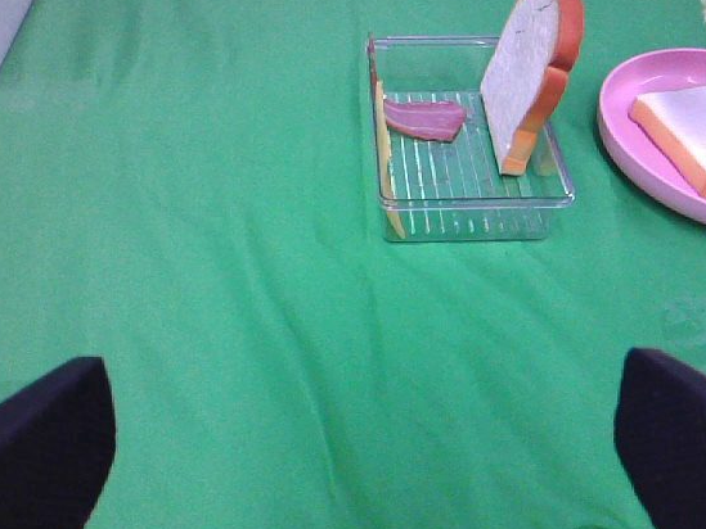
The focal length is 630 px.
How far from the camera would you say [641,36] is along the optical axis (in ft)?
2.044

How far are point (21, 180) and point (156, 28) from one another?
21.5 cm

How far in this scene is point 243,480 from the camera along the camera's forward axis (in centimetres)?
35.4

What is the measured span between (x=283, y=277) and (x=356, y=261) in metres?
0.052

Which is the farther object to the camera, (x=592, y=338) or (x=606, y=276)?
(x=606, y=276)

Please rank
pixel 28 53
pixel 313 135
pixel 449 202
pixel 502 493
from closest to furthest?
pixel 502 493
pixel 449 202
pixel 313 135
pixel 28 53

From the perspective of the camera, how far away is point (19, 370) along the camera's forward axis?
0.391 meters

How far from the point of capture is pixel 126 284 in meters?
0.430

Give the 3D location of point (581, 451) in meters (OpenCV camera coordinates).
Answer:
(0.130, 0.106, 0.367)

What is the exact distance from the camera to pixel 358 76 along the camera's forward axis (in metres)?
0.575

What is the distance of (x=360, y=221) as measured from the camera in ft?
1.535

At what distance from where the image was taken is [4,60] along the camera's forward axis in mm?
574

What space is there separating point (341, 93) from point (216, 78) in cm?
11.4

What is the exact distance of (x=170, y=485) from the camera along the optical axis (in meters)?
0.352

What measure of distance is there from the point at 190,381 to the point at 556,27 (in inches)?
12.85

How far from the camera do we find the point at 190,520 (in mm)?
342

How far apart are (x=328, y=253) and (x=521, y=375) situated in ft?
0.502

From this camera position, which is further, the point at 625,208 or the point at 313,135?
the point at 313,135

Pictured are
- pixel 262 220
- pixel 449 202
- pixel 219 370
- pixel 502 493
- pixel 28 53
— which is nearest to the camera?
pixel 502 493

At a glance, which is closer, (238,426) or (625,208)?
(238,426)

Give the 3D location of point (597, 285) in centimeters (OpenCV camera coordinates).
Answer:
(16.8, 1.4, 43.7)

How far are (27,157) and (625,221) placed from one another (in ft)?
1.515

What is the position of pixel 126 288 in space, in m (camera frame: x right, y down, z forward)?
(-0.150, 0.016, 0.428)
